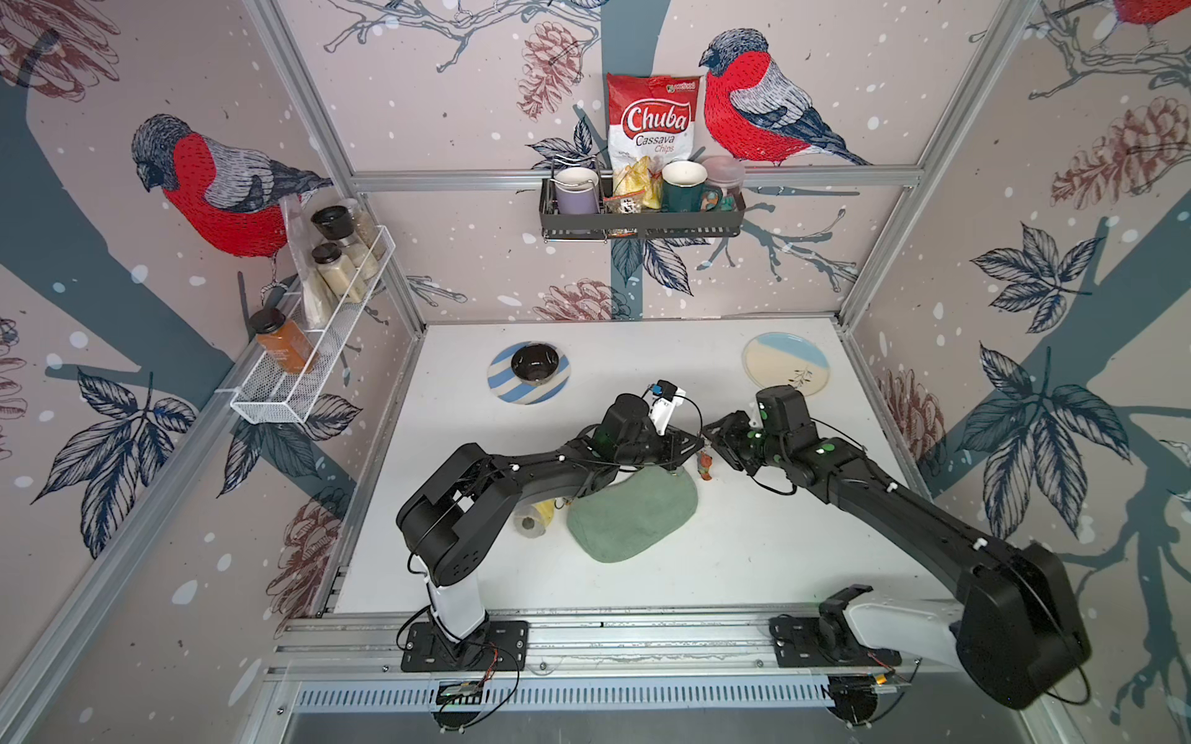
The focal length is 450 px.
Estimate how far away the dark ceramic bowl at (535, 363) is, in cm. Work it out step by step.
Edges: (511, 363), (559, 363)
Physical span: about 11.6 cm
Span in pixels = 559 - 511 = 48 px
Distance from the camera = focal length * physical span / span in pixels = 450 * 11.6 / 48 = 108.8 cm
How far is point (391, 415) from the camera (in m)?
1.10
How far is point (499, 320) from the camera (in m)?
1.26
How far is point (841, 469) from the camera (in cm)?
57.7
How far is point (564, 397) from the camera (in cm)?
108.6
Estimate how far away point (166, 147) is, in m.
0.58
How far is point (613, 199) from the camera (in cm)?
86.7
